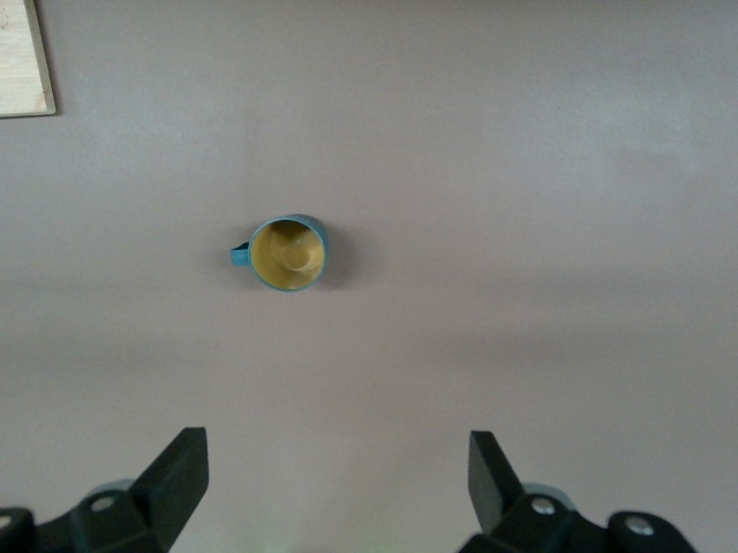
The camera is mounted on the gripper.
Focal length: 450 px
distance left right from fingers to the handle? 0.131 m left
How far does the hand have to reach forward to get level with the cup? 0.415 m
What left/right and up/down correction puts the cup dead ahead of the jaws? 0.096 m left, then 0.045 m up
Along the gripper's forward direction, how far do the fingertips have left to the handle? 0.334 m
